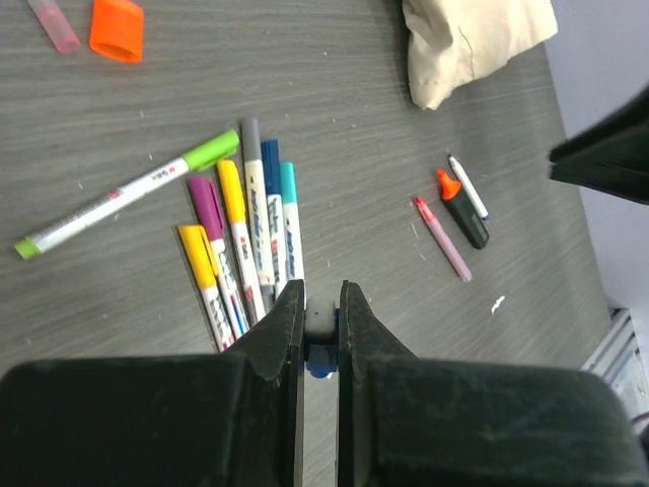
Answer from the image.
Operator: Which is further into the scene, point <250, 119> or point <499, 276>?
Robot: point <499, 276>
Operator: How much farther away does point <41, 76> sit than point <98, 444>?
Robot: approximately 18.4 centimetres
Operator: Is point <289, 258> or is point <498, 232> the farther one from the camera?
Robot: point <498, 232>
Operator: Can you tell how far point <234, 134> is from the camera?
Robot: approximately 26.6 centimetres
